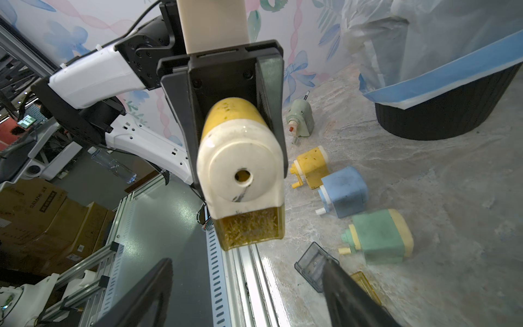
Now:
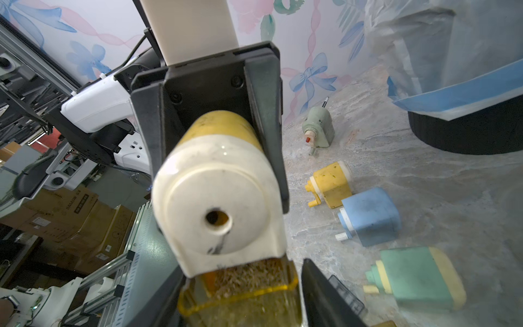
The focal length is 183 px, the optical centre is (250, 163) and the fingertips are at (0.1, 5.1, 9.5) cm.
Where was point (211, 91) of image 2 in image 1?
[226, 80]
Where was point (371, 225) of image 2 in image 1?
[345, 197]
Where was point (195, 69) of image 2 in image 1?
[216, 62]
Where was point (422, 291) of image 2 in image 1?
[382, 243]
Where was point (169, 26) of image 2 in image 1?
[195, 19]
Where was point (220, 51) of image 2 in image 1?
[233, 45]
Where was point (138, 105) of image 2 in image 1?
[168, 88]
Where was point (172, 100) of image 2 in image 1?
[193, 86]
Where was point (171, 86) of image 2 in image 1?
[194, 74]
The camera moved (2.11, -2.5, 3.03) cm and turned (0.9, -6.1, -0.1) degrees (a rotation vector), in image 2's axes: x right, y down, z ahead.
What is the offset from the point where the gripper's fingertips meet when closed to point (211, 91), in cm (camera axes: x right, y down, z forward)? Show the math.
Match in image 1: (226, 80)
Lens distortion: small
Corrected for the turn = (226, 80) rotated by (-0.9, 6.1, 0.1) degrees = (246, 84)
Parallax in x = 246 - 211 = 35 px
Pixels from centre = 246 - 250 = -4 px
Depth = (focal length · move right - pixels from centre · move ahead) / parallax = (183 · 2.11 - (-4) · 3.03) / 35 = (386.13 - (-12.12)) / 35 = 398.25 / 35 = 11.4 cm
Right of the camera ≈ -2.4 cm
Down from the camera ≈ -4.2 cm
Offset = (right, down, depth) - fingertips = (-2.4, -4.2, 11.4) - (0.1, 5.1, 9.5) = (-2.5, -9.3, 1.9) cm
Would closing now pinch that exact spot? no
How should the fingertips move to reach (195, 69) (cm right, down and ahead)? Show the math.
Match in image 1: (216, 62)
Lens distortion: small
Corrected for the turn = (216, 62) rotated by (-0.9, 6.1, 0.1) degrees = (236, 67)
Parallax in x = 236 - 195 = 41 px
Pixels from centre = 236 - 250 = -14 px
Depth = (focal length · move right - pixels from centre · move ahead) / parallax = (183 · 2.11 - (-14) · 3.03) / 41 = (386.13 - (-42.42)) / 41 = 428.55 / 41 = 10.5 cm
Right of the camera ≈ -3.1 cm
Down from the camera ≈ -5.0 cm
Offset = (right, down, depth) - fingertips = (-3.1, -5.0, 10.5) - (0.1, 5.1, 9.5) = (-3.2, -10.1, 1.0) cm
Would closing now pinch that exact spot? no
